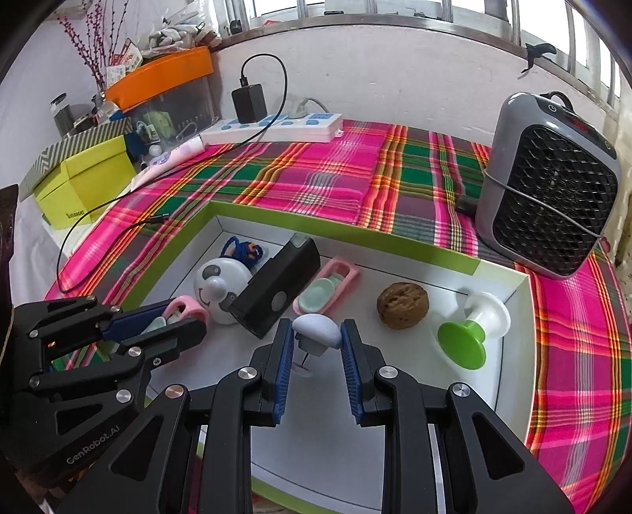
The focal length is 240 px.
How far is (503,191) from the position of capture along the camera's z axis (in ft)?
0.402

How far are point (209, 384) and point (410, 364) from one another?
11.7cm

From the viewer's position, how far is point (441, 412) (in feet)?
0.199

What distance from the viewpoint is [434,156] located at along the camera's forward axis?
0.271 meters

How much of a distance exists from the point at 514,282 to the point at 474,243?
61 millimetres

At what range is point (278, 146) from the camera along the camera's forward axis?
0.317 meters

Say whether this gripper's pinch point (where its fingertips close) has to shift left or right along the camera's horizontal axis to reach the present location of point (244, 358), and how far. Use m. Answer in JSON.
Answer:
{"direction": "left", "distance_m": 0.043}

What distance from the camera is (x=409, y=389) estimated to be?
0.221 feet

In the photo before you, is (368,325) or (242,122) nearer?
(368,325)

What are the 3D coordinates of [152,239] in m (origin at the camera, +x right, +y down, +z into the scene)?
(-0.175, -0.028, 0.220)

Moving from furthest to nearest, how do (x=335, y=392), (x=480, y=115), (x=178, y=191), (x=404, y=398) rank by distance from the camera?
(x=480, y=115)
(x=178, y=191)
(x=335, y=392)
(x=404, y=398)

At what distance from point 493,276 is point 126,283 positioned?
29.6cm

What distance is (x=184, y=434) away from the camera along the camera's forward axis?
2.04 inches

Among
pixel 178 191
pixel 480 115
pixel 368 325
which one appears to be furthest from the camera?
pixel 480 115

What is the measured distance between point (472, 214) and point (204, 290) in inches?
8.95

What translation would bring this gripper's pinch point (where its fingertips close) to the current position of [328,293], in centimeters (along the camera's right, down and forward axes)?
(0.6, -2.1, 0.1)

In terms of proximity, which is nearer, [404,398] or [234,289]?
[404,398]

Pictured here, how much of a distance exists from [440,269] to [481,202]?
0.246 feet

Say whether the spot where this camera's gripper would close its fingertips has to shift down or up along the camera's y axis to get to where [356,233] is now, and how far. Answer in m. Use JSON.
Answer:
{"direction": "up", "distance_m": 0.056}

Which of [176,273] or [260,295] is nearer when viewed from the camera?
[260,295]

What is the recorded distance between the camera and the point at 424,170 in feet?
0.811

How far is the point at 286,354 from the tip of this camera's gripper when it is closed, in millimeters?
39

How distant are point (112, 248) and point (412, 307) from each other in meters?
0.320

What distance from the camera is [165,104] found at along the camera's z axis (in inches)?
13.70

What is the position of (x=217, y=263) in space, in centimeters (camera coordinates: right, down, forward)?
(-6.2, -0.1, 14.8)

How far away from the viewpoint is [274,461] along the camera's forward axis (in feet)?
0.308

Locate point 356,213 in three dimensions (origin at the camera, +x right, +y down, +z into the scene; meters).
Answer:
(0.036, -0.044, 0.204)
